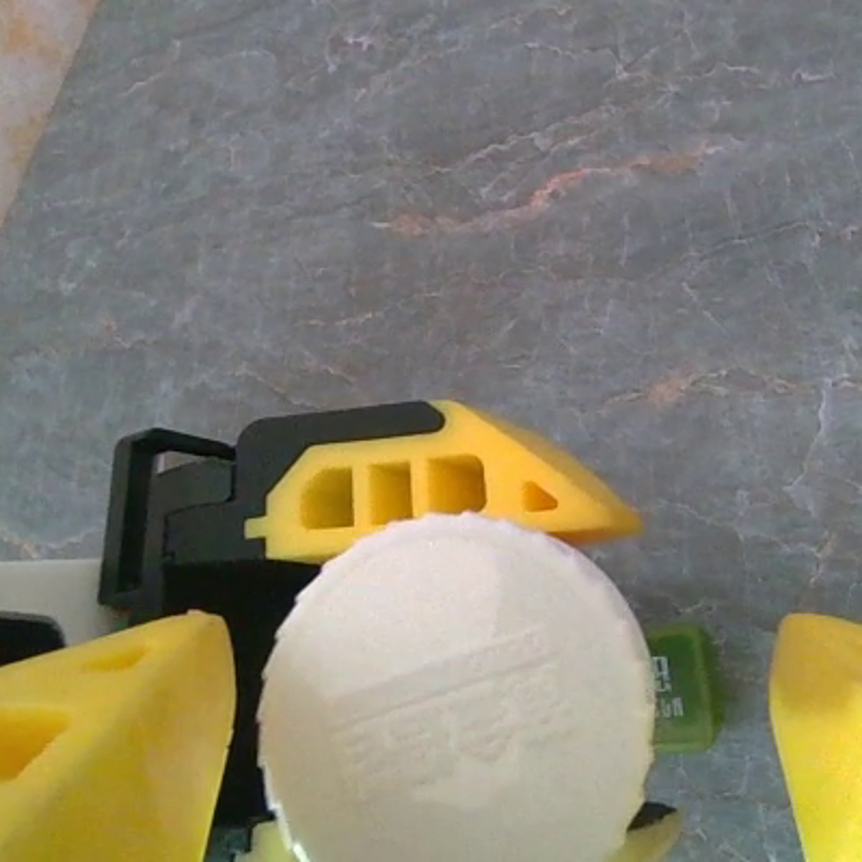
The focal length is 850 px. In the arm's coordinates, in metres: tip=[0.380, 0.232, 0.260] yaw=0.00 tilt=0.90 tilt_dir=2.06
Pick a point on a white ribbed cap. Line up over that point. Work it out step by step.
White ribbed cap: at (459, 698)
Going straight down, the gripper lands at: (502, 654)
Offset right in the picture ≈ -0.004 m
Offset up in the picture ≈ -0.004 m
Picture right, in the arm's axes = (cos(yaw), sin(yaw)) = (cos(0.00), sin(0.00)) = (1.000, 0.000)
Picture up, in the arm's axes = (-sin(yaw), cos(yaw)) = (0.000, 1.000)
Move = offset right × picture right + offset up × picture up = -0.004 × (1.000, 0.000) + (-0.004) × (0.000, 1.000) = (-0.004, -0.004) m
New position = tip + move = (0.380, 0.232) + (-0.004, -0.004) = (0.376, 0.228) m
Distance to move = √((-0.004)² + (-0.004)²) = 0.006 m
Lined up already (within 0.02 m)? 0.006 < 0.02, so yes
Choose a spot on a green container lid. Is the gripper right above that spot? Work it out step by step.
Green container lid: at (690, 709)
Going straight down, the gripper lands at: (502, 654)
Offset right in the picture ≈ -0.052 m (as if seen from straight overhead; perspective puts the point's pixel right of the landing spot)
Offset up in the picture ≈ -0.029 m
Picture right, in the arm's axes = (cos(yaw), sin(yaw)) = (cos(0.00), sin(0.00)) = (1.000, 0.000)
Picture up, in the arm's axes = (-sin(yaw), cos(yaw)) = (0.000, 1.000)
Move = offset right × picture right + offset up × picture up = -0.052 × (1.000, 0.000) + (-0.029) × (0.000, 1.000) = (-0.052, -0.029) m
New position = tip + move = (0.380, 0.232) + (-0.052, -0.029) = (0.328, 0.203) m
Distance to move = √((-0.052)² + (-0.029)²) = 0.060 m
Lined up (within 0.02 m)? 0.060 ≥ 0.02, so no
